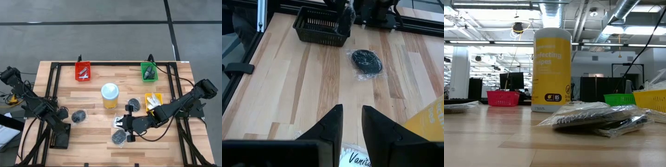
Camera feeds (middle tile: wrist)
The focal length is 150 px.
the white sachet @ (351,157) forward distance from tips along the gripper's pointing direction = 10.8 cm.
